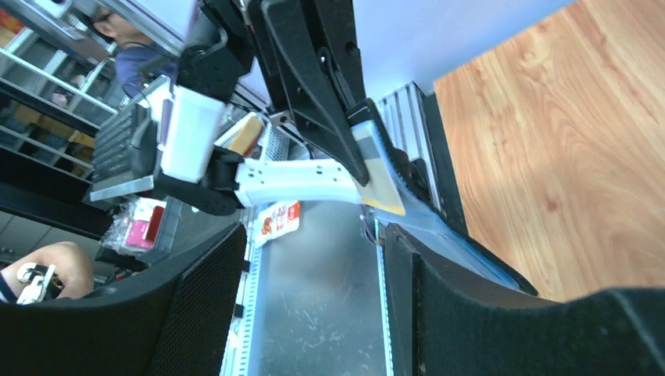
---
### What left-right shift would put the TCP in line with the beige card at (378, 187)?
3.7 cm to the right.

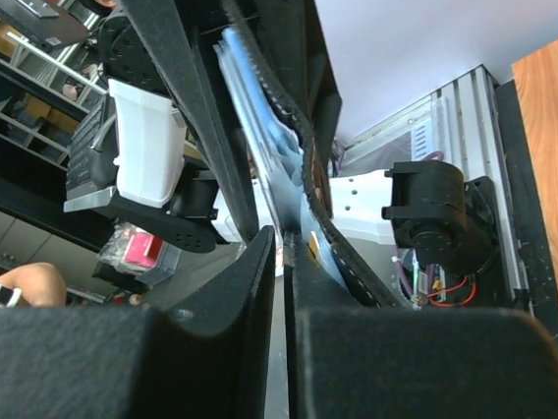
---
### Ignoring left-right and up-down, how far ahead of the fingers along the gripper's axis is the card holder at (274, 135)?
~2.0 cm.

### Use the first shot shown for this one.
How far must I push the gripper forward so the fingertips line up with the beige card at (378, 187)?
~6.1 cm.

